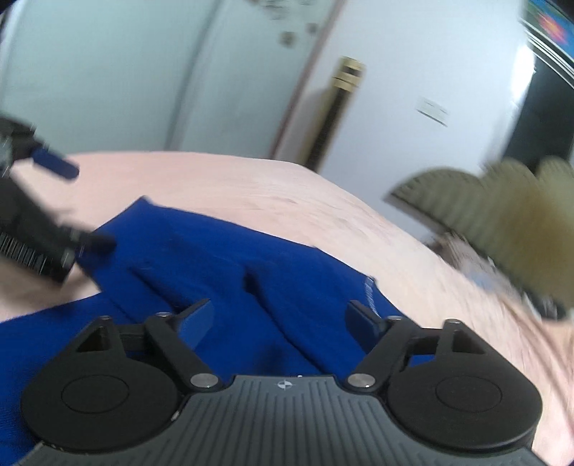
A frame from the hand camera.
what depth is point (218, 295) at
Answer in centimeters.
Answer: It's roughly 22.4 centimeters from the lens.
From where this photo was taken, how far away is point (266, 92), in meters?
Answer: 1.225 meters or so.
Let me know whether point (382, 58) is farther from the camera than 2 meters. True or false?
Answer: false
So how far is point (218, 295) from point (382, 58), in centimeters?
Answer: Roughly 155.9 centimeters.
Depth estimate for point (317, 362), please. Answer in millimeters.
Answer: The depth is 206 millimeters.
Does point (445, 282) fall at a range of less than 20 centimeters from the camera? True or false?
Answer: false
